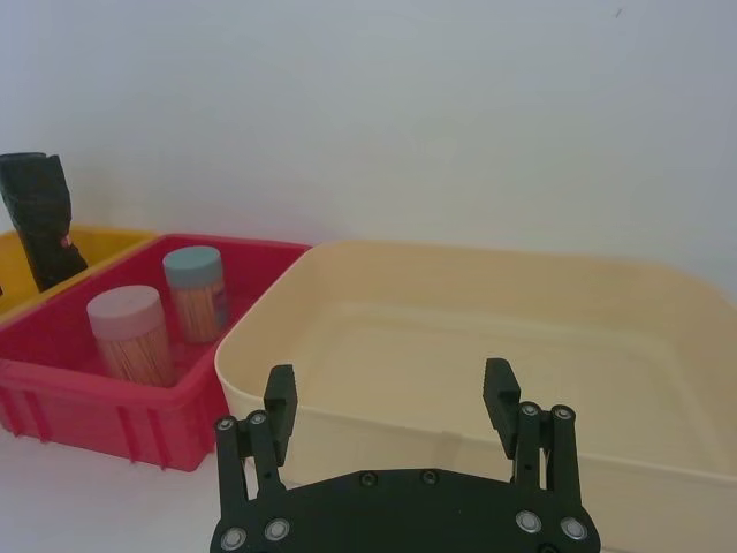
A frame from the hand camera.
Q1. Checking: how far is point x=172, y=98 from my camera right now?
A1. It's 44.9 cm away.

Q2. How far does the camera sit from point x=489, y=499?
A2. Estimated at 10.5 cm.

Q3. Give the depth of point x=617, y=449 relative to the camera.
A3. I'd estimate 31.5 cm.

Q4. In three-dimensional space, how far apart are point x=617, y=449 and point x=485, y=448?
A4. Somewhere around 15.8 cm.

